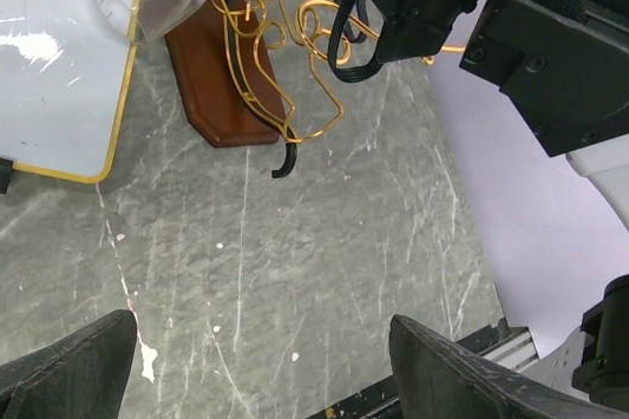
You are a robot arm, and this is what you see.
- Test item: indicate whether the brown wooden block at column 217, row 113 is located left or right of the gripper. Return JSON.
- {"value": "left"}
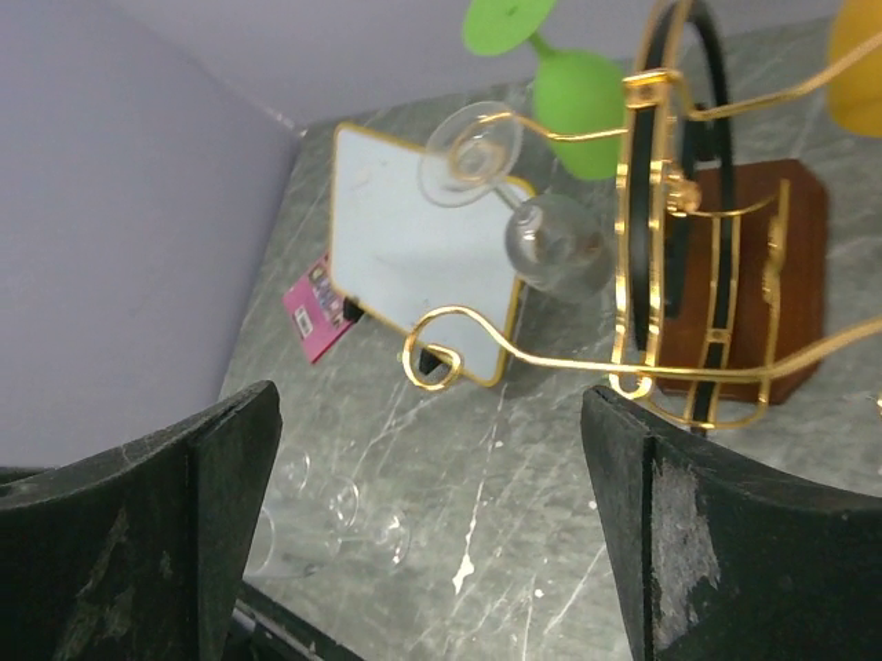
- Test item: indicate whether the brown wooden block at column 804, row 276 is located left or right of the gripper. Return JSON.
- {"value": "right"}
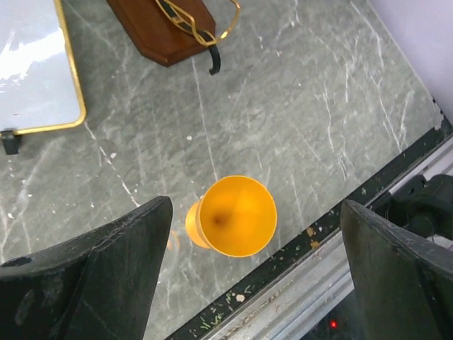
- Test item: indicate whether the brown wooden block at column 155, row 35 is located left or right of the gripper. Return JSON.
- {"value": "left"}
